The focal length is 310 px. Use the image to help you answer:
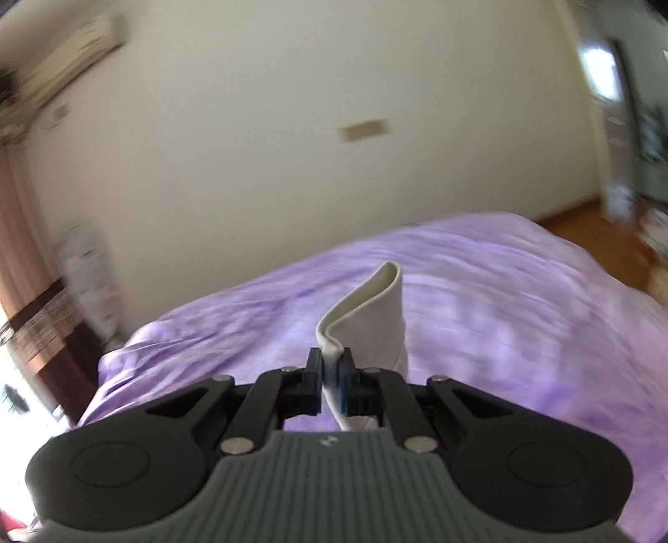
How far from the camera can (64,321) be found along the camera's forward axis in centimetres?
137.6

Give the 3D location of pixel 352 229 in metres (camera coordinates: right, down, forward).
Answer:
(0.128, -0.300, 1.827)

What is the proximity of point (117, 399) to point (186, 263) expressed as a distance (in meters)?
1.24

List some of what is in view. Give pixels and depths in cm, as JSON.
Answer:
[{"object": "cream wall", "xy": [292, 125], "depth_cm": 158.3}, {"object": "wooden floor", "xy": [584, 213], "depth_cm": 190.6}]

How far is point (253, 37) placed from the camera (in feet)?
4.40

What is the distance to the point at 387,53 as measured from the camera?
4.718ft

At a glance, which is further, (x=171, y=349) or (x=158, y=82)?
(x=158, y=82)

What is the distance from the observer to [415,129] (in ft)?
5.35

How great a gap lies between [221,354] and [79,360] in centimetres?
137.6

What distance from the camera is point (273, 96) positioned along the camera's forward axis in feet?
4.94

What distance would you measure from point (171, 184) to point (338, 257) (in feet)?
3.98

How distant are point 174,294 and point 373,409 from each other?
6.698 ft

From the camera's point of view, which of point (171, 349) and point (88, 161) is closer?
point (171, 349)

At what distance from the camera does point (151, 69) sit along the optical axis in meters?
1.31

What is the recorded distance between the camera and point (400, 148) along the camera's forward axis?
1674mm

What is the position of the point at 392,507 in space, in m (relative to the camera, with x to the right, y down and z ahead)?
(0.010, 0.036, 0.040)

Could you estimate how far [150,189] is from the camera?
5.259 ft

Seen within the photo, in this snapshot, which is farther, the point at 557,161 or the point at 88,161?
the point at 557,161
